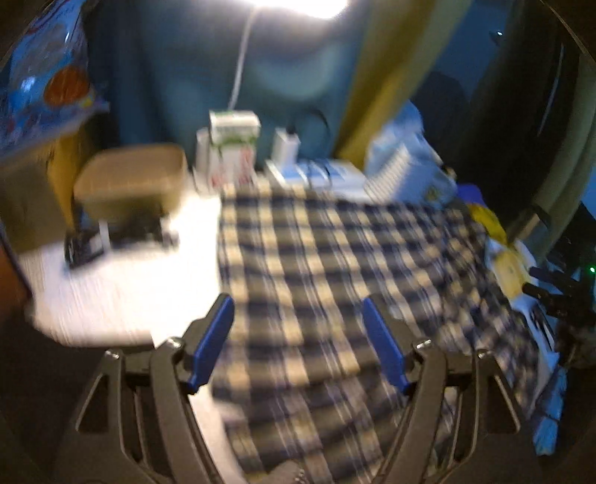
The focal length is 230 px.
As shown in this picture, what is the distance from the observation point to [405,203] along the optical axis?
0.373 meters

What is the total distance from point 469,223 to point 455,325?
0.886 ft

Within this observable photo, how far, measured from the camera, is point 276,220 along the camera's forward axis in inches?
11.32

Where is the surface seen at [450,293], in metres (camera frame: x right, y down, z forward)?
(0.208, 0.069, 0.250)

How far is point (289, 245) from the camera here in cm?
26.8

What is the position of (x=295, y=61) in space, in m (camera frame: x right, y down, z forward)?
(0.001, -0.227, 0.222)

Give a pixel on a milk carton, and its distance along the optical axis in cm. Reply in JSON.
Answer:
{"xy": [233, 149], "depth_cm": 26.6}

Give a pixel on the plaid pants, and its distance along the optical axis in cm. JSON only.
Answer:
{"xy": [335, 268], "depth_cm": 25.9}

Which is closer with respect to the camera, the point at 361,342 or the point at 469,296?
the point at 361,342

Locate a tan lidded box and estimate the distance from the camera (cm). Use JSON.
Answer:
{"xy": [130, 179], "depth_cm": 21.5}

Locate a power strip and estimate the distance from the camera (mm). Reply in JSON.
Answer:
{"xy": [317, 171], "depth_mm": 375}

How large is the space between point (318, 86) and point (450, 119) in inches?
33.05

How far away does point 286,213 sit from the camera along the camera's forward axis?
11.69 inches

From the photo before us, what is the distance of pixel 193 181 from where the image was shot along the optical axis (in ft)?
1.018

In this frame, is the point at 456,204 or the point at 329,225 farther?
the point at 456,204

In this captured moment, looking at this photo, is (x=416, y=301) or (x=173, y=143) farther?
(x=173, y=143)

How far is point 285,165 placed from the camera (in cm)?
35.1

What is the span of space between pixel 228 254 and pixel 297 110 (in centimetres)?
22.8

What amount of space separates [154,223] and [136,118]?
0.181m

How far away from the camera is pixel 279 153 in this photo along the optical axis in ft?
1.113

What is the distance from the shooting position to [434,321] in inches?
8.86
